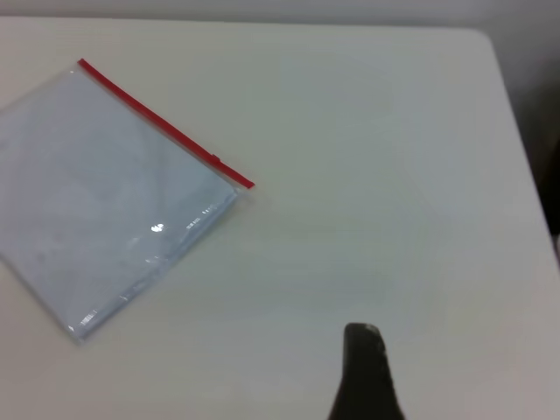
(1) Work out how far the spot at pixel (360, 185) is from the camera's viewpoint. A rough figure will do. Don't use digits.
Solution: twenty-three inches
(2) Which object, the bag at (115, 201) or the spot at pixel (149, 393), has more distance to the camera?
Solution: the bag at (115, 201)
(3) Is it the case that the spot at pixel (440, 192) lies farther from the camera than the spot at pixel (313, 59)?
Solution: nope
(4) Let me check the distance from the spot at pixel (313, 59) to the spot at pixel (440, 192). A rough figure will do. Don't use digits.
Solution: ten inches
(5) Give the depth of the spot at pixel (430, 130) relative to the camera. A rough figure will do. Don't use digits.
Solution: twenty-five inches
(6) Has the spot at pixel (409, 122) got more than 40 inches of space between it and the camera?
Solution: nope
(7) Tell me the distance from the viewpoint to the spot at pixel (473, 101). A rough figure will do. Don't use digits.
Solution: twenty-six inches
